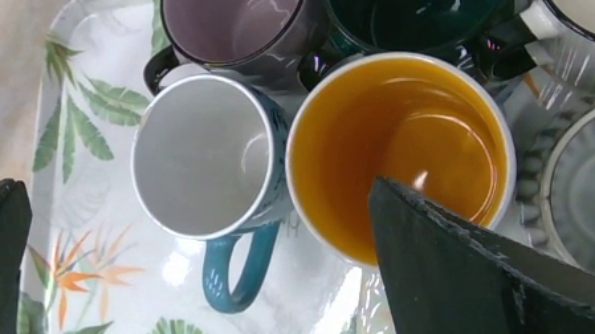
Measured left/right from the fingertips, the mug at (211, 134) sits 0.3 cm to the right.
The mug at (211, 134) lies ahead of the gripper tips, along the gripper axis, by 11.3 cm.
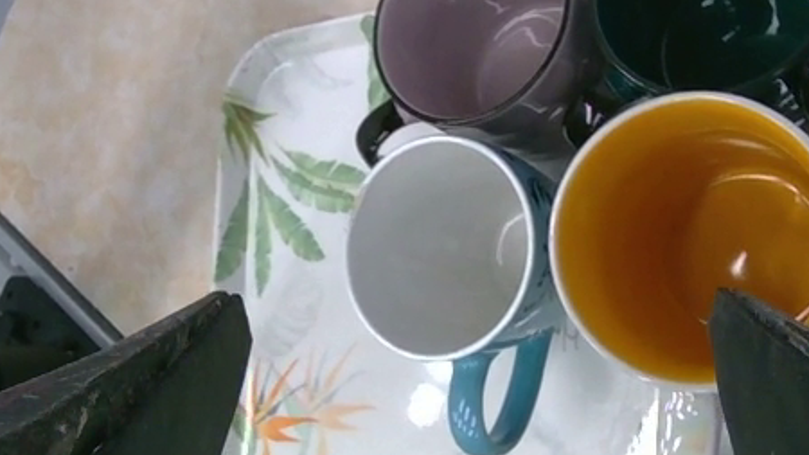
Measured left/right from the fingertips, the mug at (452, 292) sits 1.4 cm to the left.
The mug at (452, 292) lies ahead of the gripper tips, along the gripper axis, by 9.1 cm.
